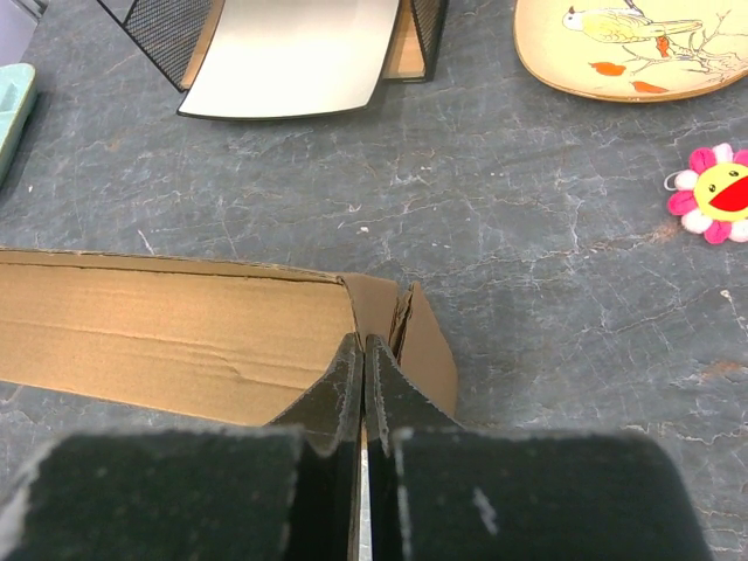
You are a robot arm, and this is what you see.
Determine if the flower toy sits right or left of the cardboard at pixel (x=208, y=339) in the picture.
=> Right.
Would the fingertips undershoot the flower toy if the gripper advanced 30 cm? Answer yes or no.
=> No.
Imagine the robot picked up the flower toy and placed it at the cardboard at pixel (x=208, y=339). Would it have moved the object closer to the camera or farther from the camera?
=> Closer.
